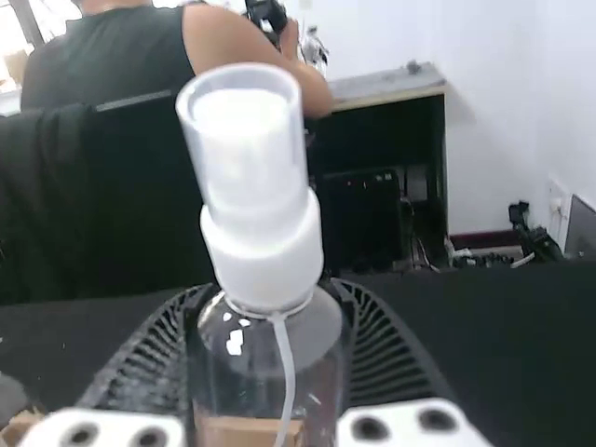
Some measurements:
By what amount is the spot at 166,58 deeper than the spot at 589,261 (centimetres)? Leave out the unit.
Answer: 23.6
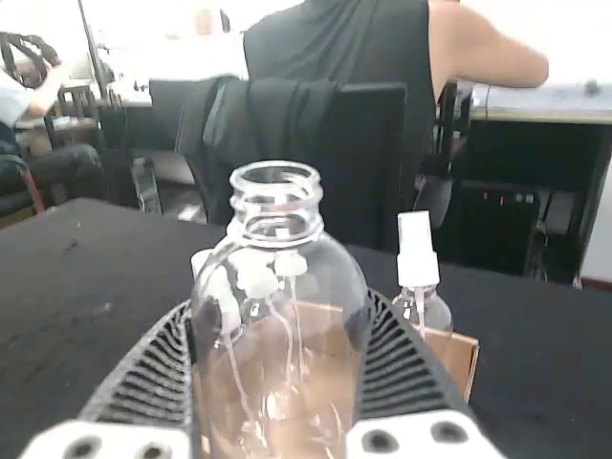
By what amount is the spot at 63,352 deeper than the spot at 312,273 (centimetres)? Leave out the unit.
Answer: 29.2
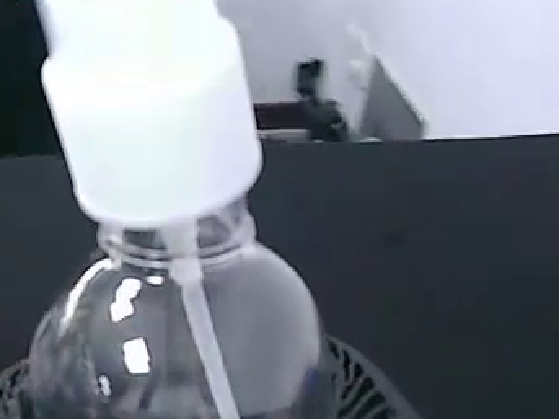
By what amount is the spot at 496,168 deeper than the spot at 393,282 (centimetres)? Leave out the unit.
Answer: 6.6
